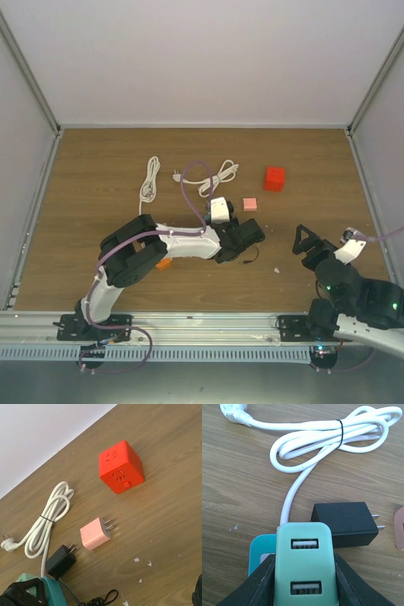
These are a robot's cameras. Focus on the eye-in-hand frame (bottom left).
**Question:** Left/right offset of the red cube at (120,467) with respect to the end effector? Roughly is fine.
**Answer:** 6 cm right.

**Question:** What's the remaining forward stroke to the red cube at (120,467)? Roughly is fine.
**Answer:** 31 cm.

